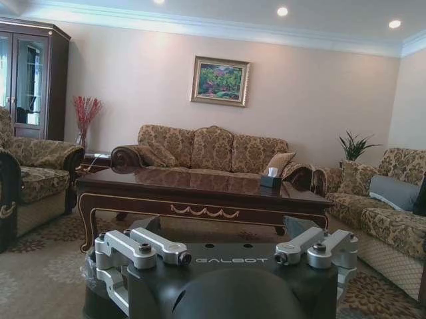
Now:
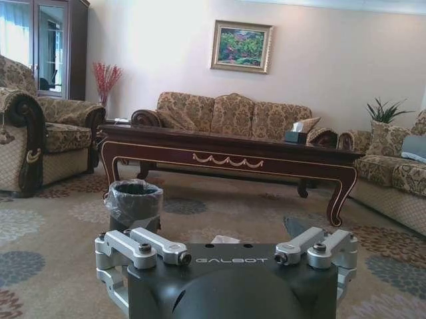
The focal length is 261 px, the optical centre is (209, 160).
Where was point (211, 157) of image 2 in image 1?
[188, 208]
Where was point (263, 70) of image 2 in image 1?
[242, 104]
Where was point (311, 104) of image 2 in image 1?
[287, 136]
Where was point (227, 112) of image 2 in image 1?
[207, 145]
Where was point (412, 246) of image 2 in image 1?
[379, 293]
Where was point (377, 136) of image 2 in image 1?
[348, 175]
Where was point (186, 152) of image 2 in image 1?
[165, 203]
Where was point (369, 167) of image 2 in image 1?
[341, 208]
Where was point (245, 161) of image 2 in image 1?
[221, 212]
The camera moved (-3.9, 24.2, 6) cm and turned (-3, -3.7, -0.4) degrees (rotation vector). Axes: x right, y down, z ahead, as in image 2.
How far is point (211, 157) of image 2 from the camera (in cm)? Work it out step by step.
Match in image 1: (188, 208)
Lens distortion: small
Without the rotation = (188, 208) rotated by (3, 3.7, 0.4) degrees = (205, 194)
Disparity in y = 194 − 157 = 37 px
Pixels from centre = 194 − 160 = 34 px
Depth = (focal length × move down − pixels from centre × move ahead) ÷ disparity = (261 × 24.2 − 34 × 6) ÷ 37 = (6316.2 − 204) ÷ 37 = 6112.2 ÷ 37 = 165.2 cm
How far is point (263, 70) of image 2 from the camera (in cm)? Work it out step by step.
Match in image 1: (242, 104)
Lens distortion: small
Without the rotation = (242, 104) rotated by (3, 3.7, 0.4) degrees = (260, 89)
Disparity in y = 89 − 70 = 19 px
Pixels from centre = 89 − 160 = -71 px
Depth = (focal length × move down − pixels from centre × move ahead) ÷ disparity = (261 × 24.2 − (-71) × 6) ÷ 19 = (6316.2 − (-426)) ÷ 19 = 6742.2 ÷ 19 = 354.9 cm
